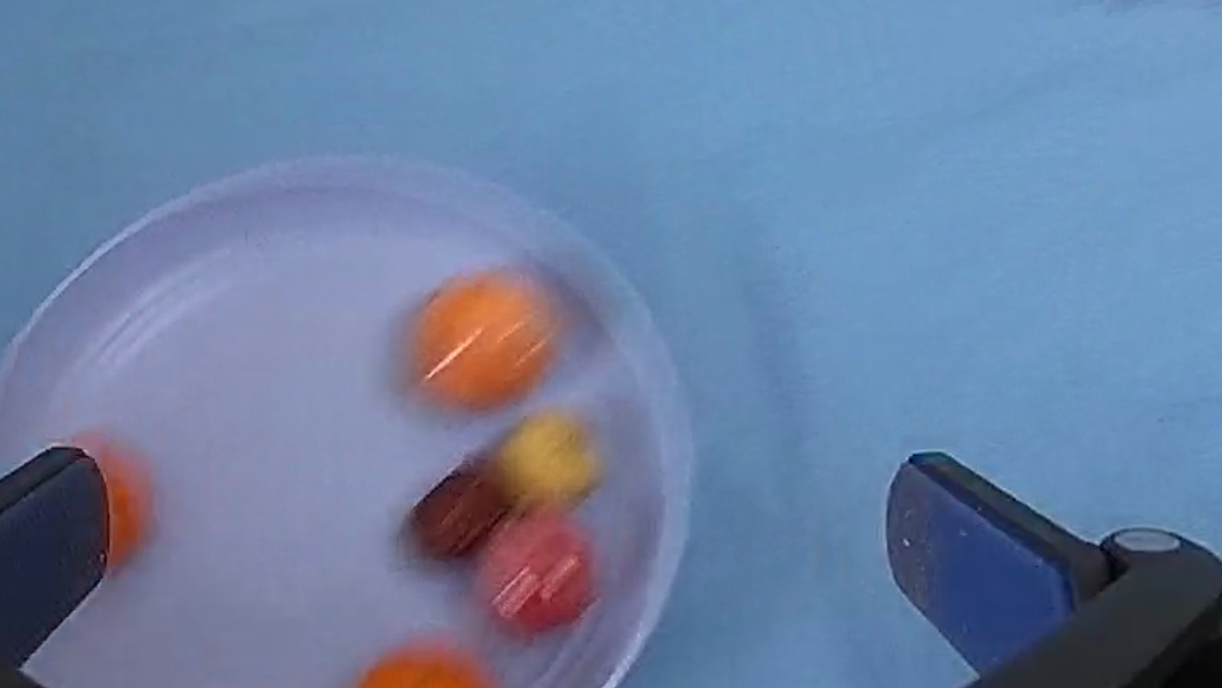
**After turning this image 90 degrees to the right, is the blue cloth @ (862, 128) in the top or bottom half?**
bottom

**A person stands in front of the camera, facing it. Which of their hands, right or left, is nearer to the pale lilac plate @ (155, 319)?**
right

